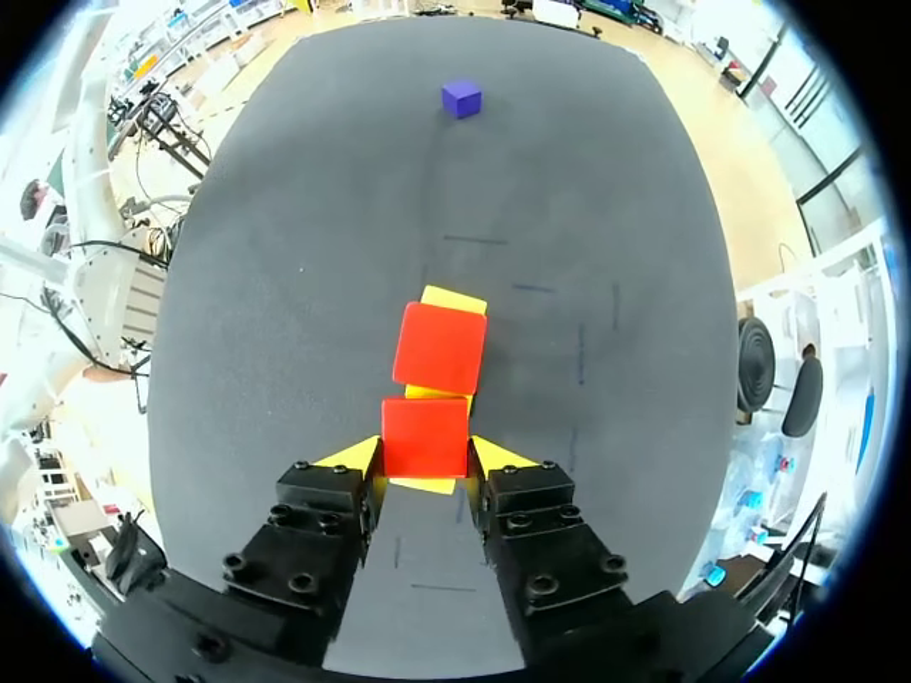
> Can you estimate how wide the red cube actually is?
3.0 centimetres
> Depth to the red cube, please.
9.9 centimetres
